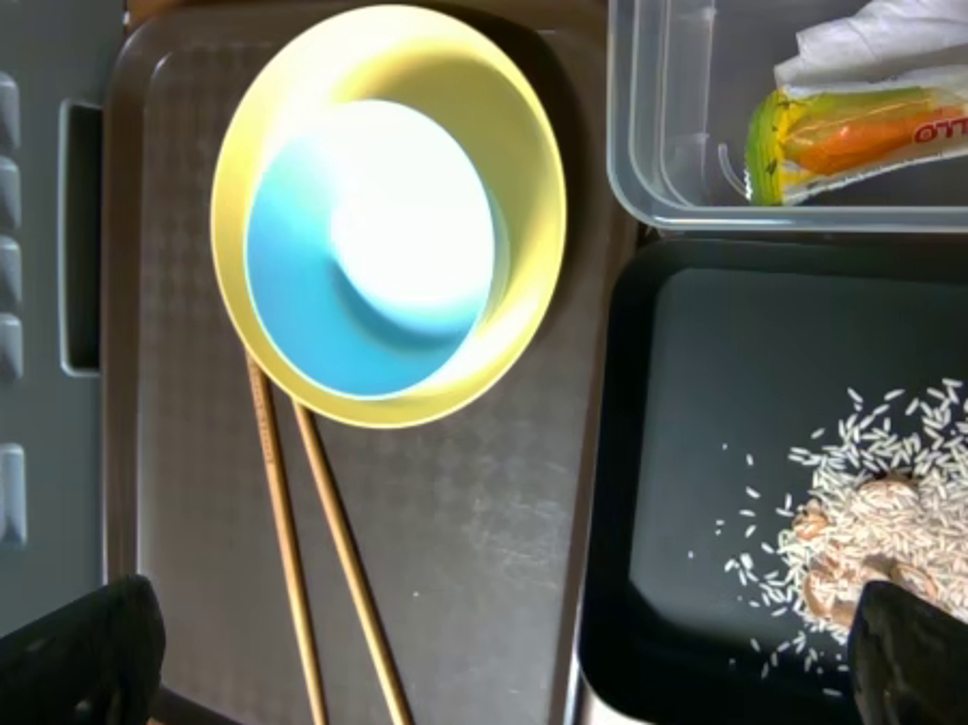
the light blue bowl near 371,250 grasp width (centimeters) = 11.9
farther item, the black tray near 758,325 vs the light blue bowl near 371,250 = light blue bowl
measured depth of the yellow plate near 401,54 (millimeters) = 310
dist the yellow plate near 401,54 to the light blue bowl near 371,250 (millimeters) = 88
